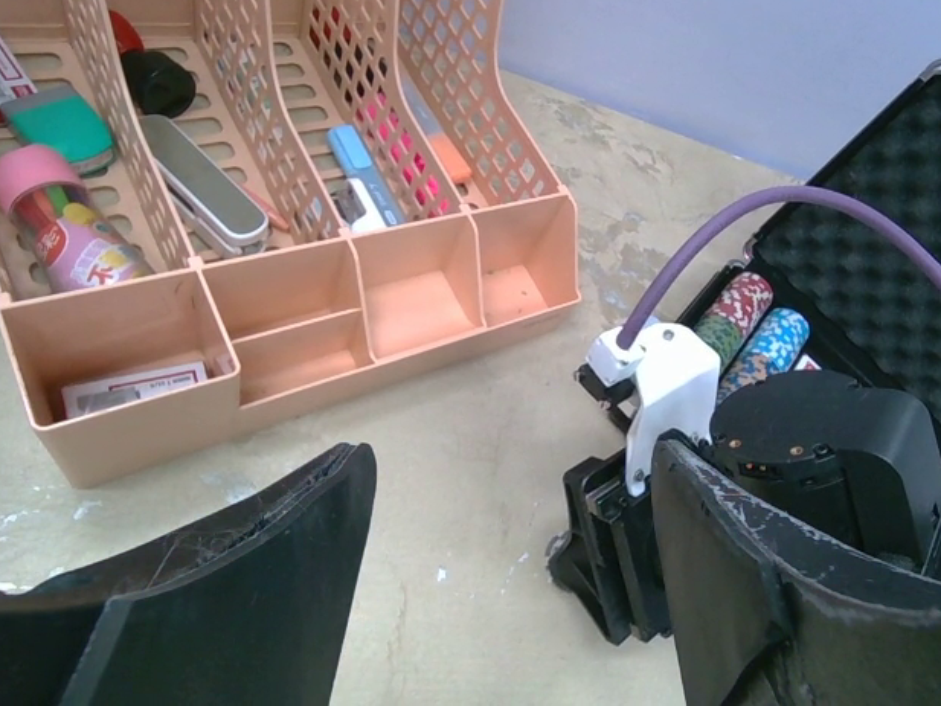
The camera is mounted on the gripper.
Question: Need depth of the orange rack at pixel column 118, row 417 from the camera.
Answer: about 29 centimetres

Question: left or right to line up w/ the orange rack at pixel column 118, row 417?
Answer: left

